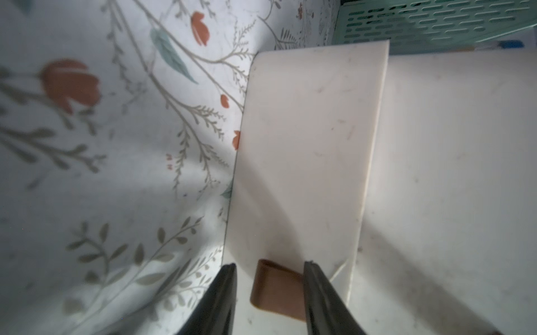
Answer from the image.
You're looking through the wrist camera. How would you move to aim straight at the brown handle located at <275, 289>? Measure in millimeters.
right by 4, down by 9
